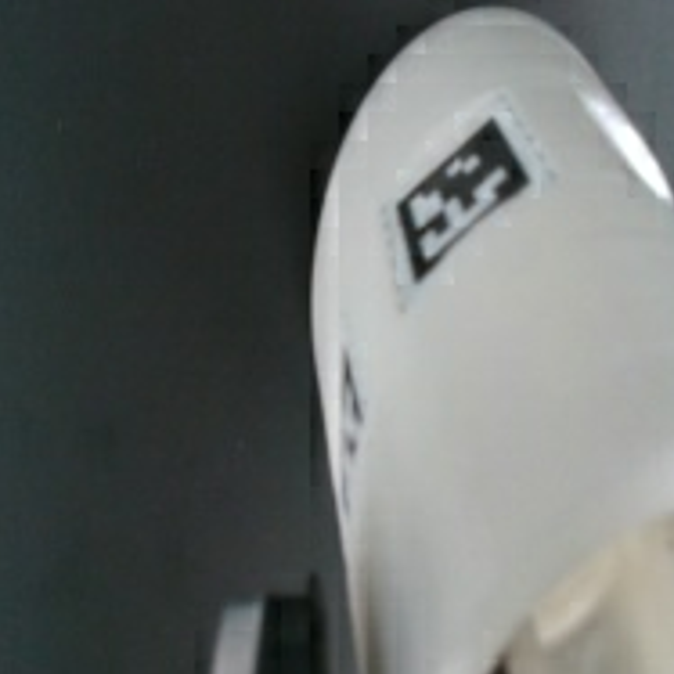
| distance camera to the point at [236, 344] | 163 millimeters |
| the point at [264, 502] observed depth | 173 millimeters |
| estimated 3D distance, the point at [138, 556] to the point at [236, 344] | 51 millimeters |
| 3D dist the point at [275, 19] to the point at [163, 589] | 104 millimeters |
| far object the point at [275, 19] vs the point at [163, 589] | the point at [163, 589] |
